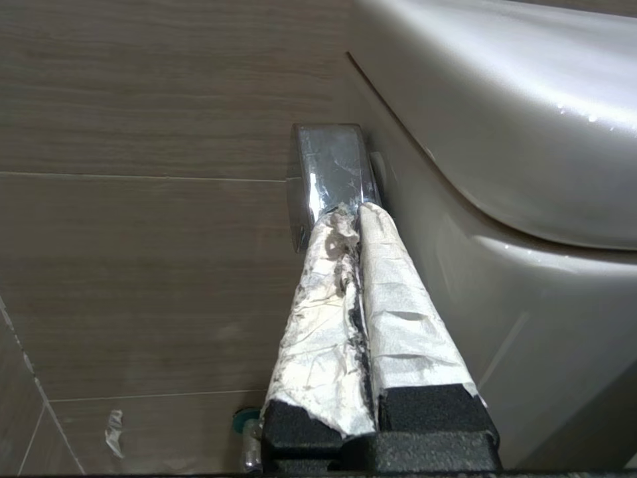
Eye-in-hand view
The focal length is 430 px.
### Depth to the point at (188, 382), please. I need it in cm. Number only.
55.2

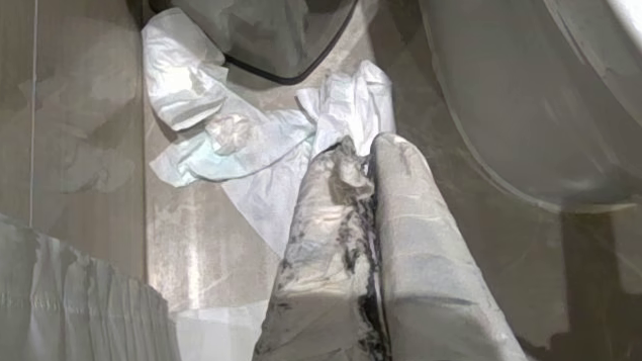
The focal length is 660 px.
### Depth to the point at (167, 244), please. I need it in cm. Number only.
68.7

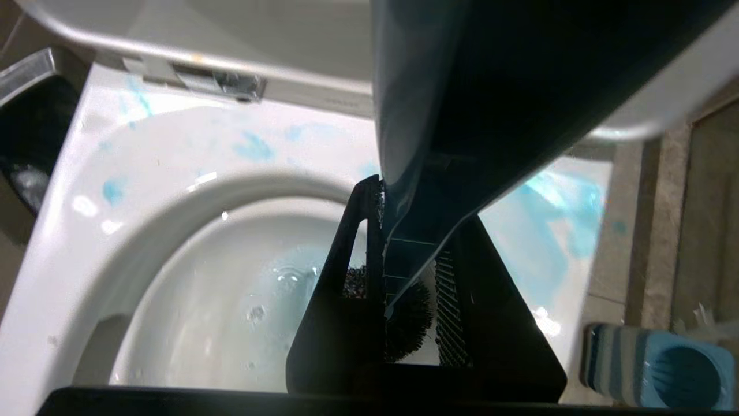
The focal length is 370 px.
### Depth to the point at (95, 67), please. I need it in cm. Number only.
27.4

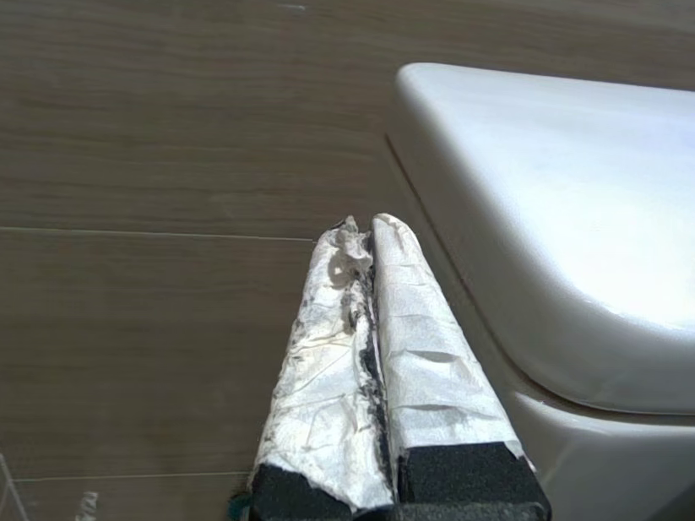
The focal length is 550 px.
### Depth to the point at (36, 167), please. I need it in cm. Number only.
33.5

